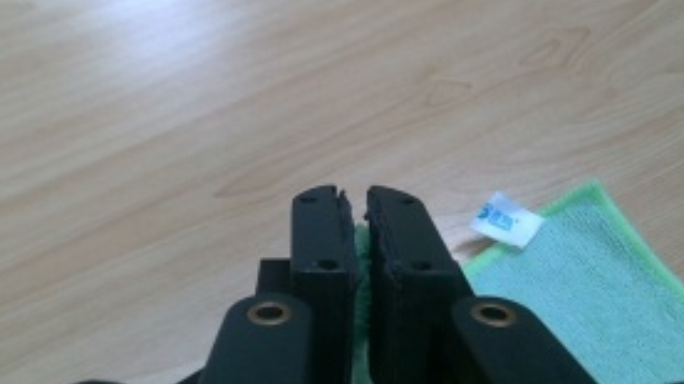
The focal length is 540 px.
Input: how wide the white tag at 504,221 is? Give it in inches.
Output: 1.0 in
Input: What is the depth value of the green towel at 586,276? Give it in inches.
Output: 9.5 in
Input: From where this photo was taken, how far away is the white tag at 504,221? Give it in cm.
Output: 24.3 cm
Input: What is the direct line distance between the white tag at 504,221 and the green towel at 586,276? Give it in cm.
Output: 4.4 cm
